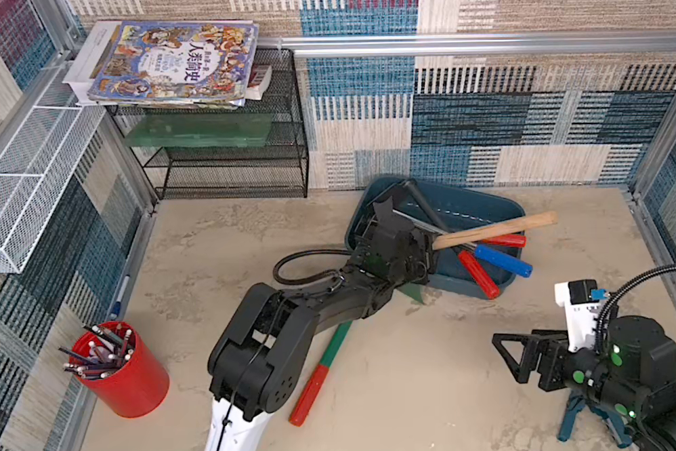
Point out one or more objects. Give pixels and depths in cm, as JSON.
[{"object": "black wire shelf rack", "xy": [255, 150], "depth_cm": 117.3}, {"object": "green board on shelf", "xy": [225, 131], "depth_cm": 102.4}]
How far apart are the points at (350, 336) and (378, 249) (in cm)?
24.9
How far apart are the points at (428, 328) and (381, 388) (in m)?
0.160
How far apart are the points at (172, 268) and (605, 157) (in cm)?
101.8
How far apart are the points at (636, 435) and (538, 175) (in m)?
0.800
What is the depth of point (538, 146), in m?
1.192
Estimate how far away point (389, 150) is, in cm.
119.1
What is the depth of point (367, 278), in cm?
80.7
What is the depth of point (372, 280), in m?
0.803
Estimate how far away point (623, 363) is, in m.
0.574
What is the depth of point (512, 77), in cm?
105.4
